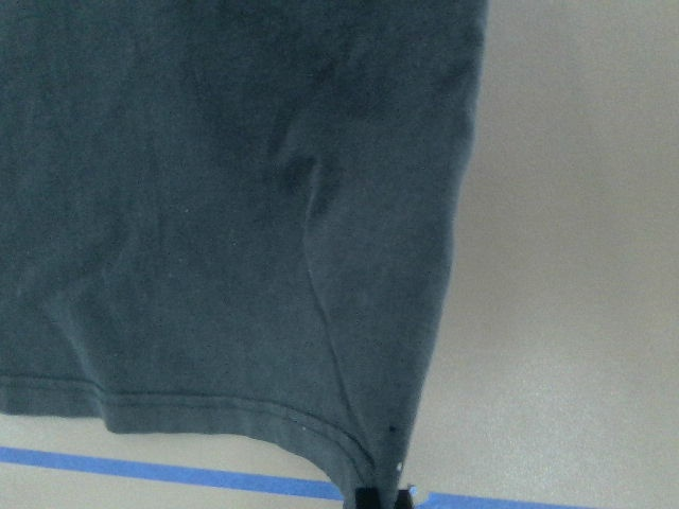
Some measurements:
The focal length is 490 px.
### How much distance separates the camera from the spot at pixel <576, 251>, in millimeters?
210 millimeters from the camera.

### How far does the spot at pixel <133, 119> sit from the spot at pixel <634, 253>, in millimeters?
Roughly 231 millimeters in a straight line.

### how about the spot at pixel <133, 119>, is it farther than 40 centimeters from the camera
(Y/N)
N

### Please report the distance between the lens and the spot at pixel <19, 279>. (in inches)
The camera is 10.1 inches from the spot at pixel <19, 279>.

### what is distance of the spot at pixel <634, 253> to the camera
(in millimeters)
206 millimeters or so.

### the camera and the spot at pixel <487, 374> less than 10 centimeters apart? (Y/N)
N

